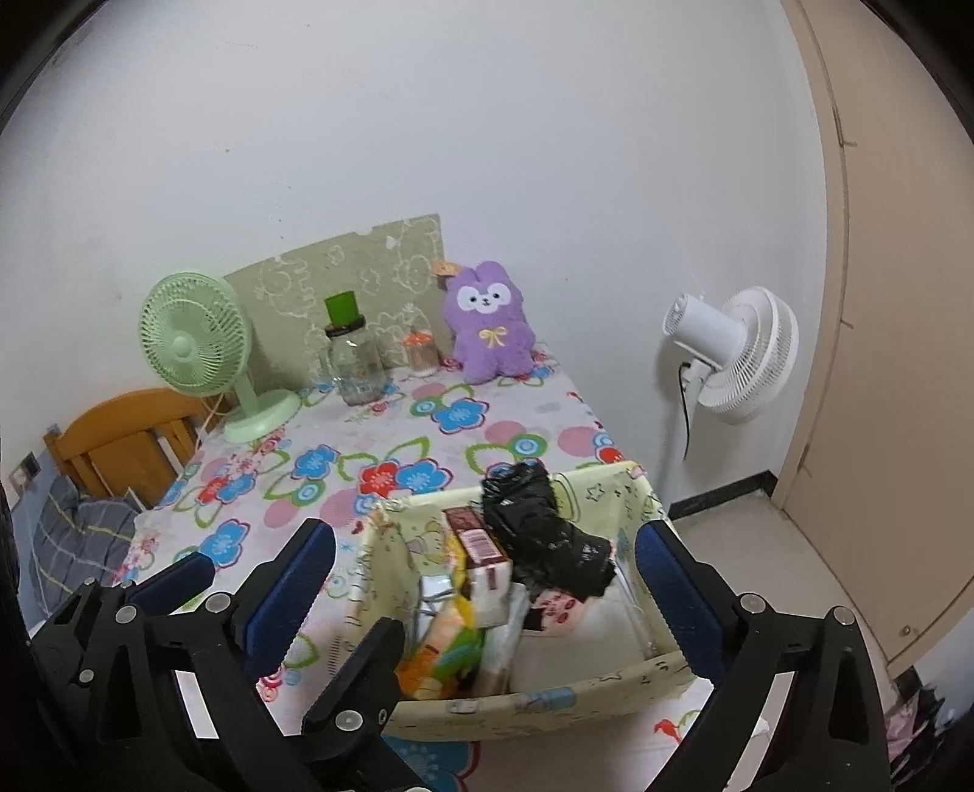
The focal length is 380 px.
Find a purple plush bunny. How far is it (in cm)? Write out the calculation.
Location: (490, 323)
Edge pixels: (448, 329), (524, 310)
Size in pixels = √((524 - 448)² + (329 - 310)²) = 78 px
Physical size ≈ 13.3 cm
Depth = focal length × physical size / size in pixels = 380 × 13.3 / 78 = 64.8 cm
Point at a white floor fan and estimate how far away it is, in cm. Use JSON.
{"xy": [737, 354], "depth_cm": 58.4}
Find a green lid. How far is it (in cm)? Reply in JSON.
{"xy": [343, 307], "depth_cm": 54.7}
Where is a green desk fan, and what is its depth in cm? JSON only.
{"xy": [195, 348], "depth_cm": 43.6}
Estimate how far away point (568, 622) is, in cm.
19.7
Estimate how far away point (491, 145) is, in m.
0.546
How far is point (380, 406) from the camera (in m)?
0.603
